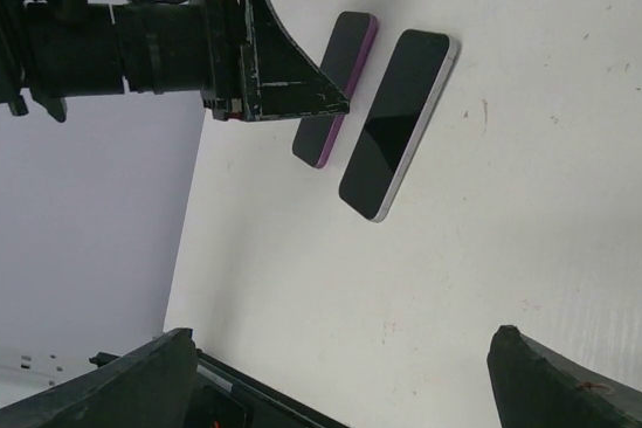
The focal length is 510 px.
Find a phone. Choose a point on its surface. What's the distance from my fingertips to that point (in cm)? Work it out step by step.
Where the fingertips would meet: pixel (343, 336), depth ≈ 14.9 cm
Phone: pixel (421, 63), depth ≈ 38.0 cm
Ahead = object depth − fingertip depth = 38.0 − 14.9 = 23.1 cm
Right of the fingertips ≈ 5.7 cm
Down from the fingertips ≈ -17.8 cm
Total distance = √(ahead² + right² + down²) = √(23.1² + 5.7² + (-17.8)²) = 29.7 cm
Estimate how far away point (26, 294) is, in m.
0.754
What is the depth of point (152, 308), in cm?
85.8
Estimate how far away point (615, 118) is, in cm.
25.3
